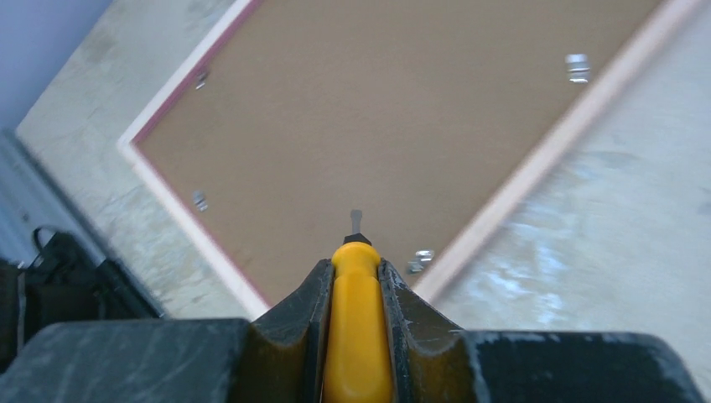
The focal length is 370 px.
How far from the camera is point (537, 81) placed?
287 millimetres

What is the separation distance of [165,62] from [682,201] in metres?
0.493

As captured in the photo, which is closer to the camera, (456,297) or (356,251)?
(356,251)

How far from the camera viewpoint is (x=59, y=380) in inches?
1.20

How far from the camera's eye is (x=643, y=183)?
25.4cm

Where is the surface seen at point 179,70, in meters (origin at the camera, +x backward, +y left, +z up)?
(-0.371, 0.188, 0.139)

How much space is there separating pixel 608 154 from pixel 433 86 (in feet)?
0.465

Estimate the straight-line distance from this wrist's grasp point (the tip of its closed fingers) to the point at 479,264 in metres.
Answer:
0.154

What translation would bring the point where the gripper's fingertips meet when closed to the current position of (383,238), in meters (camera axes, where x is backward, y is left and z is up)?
(-0.142, -0.019, 0.001)

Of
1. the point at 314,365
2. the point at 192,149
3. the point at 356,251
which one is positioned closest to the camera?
the point at 314,365

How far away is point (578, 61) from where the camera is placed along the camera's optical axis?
280 millimetres

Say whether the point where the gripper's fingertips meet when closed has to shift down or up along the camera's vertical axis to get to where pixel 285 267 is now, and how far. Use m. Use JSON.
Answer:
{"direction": "down", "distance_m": 0.025}

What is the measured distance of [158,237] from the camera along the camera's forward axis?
0.358 m

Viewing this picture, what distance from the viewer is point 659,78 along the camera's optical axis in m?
0.265

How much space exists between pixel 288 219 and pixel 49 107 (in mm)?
372

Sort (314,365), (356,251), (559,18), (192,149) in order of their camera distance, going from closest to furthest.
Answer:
1. (314,365)
2. (356,251)
3. (559,18)
4. (192,149)

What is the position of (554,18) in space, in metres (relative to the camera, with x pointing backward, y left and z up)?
(-0.289, -0.154, 0.151)

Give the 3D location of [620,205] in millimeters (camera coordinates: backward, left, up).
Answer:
(-255, -183, 1)

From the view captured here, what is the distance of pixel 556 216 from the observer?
265 mm

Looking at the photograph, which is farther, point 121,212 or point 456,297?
point 121,212

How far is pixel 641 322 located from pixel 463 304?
11.5cm

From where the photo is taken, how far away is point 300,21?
355mm

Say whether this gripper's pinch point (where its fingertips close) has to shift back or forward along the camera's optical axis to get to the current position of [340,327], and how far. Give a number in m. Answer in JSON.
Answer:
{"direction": "back", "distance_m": 0.052}

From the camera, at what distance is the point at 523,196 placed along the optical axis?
0.897 ft

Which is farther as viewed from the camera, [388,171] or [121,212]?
[121,212]

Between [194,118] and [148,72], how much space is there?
0.349ft

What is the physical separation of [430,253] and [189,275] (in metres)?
0.224
